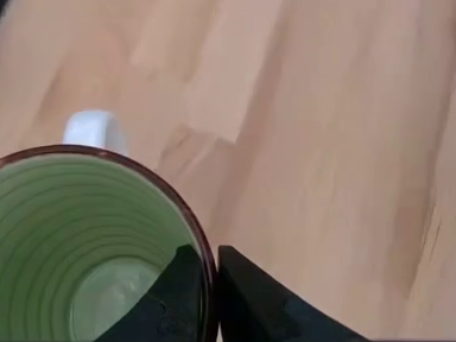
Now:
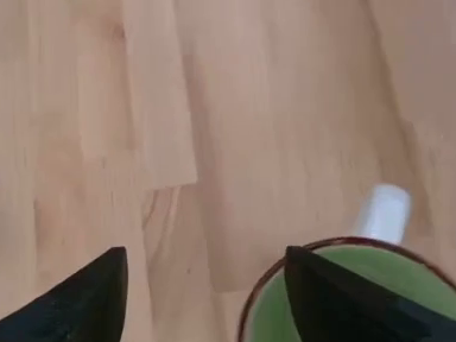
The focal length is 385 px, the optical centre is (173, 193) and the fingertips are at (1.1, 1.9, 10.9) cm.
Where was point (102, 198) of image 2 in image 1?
[133, 106]
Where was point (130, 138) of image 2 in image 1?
[189, 71]
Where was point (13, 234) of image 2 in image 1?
[18, 87]
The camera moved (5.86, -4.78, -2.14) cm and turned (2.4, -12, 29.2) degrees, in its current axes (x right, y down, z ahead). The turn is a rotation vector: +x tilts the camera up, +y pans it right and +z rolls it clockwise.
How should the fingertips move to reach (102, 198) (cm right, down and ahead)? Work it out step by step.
Same point in image 1: (133, 106)
Lens distortion: small
With the camera's turn undone = (133, 106) rotated by (-2.4, 12, -29.2) degrees = (178, 133)
Parallax in x = 178 - 102 = 76 px
Pixels from centre = 178 - 173 = 5 px
Depth = (focal length × move right - pixels from centre × move ahead) / parallax = (385 × 5.86 - 5 × (-2.14)) / 76 = (2256.1 - (-10.7)) / 76 = 2266.8 / 76 = 29.8 cm
Right of the camera = (x - centre x) × depth / focal length = (102 - 173) × 29.8 / 385 = -5.5 cm
Down from the camera = (y - centre y) × depth / focal length = (198 - 193) × 29.8 / 385 = 0.4 cm
Offset = (right, down, depth) - fingertips = (-5.5, 0.4, 29.8) - (1.1, 1.9, 10.9) = (-6.6, -1.5, 18.9) cm
Between the fingers? no
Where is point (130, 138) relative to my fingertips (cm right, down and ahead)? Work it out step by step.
Same point in image 1: (189, 71)
Lens distortion: small
With the camera's turn undone = (189, 71) rotated by (-2.4, 12, -29.2) degrees = (209, 74)
Parallax in x = 209 - 130 = 79 px
Pixels from centre = 209 - 173 = 36 px
Depth = (focal length × move right - pixels from centre × move ahead) / parallax = (385 × 5.86 - 36 × (-2.14)) / 79 = (2256.1 - (-77.04)) / 79 = 2333.14 / 79 = 29.5 cm
Right of the camera = (x - centre x) × depth / focal length = (130 - 173) × 29.5 / 385 = -3.3 cm
Down from the camera = (y - centre y) × depth / focal length = (138 - 193) × 29.5 / 385 = -4.2 cm
Offset = (right, down, depth) - fingertips = (-3.3, -4.2, 29.5) - (1.1, 1.9, 10.9) = (-4.4, -6.1, 18.6) cm
Between the fingers? no
